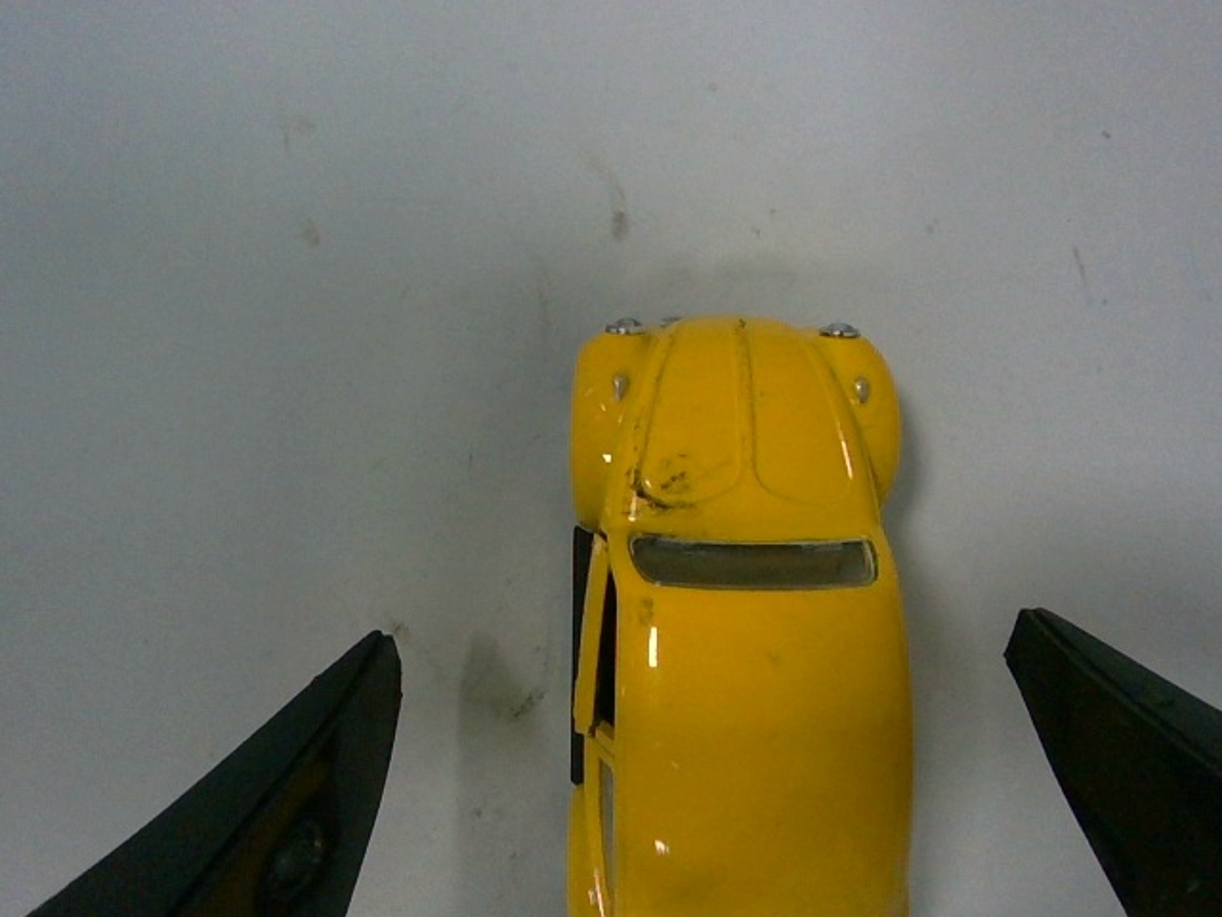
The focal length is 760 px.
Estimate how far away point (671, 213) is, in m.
0.143
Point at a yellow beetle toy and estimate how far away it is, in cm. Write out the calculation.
Location: (749, 652)
Opposite edges: (575, 617), (902, 617)
Size in pixels = 902 - 575 = 327 px
Actual size ~ 4.0 cm
Distance = focal length * actual size / size in pixels = 760 * 4.0 / 327 = 9.3 cm
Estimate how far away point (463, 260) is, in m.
0.139
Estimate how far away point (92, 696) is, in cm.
12.2
